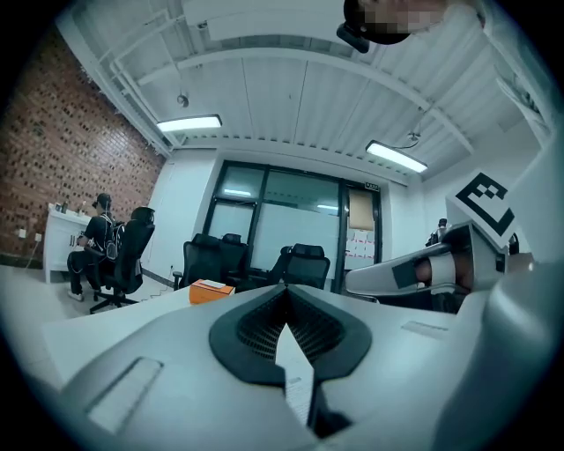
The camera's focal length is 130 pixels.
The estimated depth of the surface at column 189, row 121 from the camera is 131.6 cm.
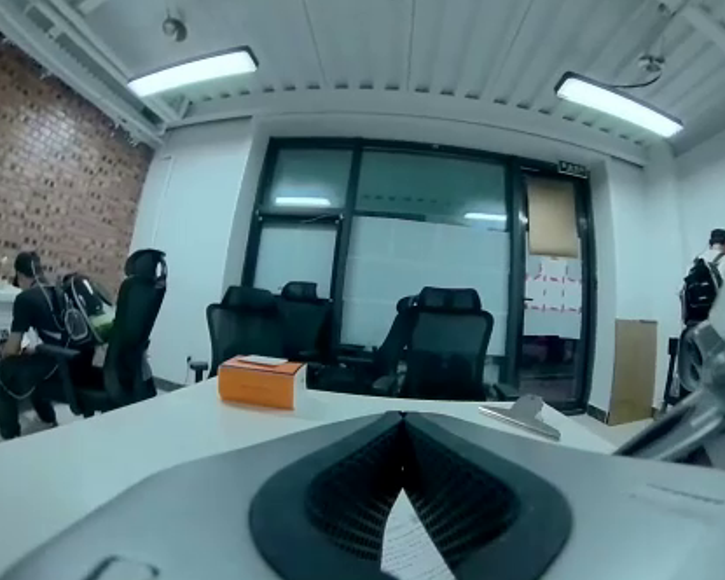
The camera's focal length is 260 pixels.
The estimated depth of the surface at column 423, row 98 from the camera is 194.0 cm.
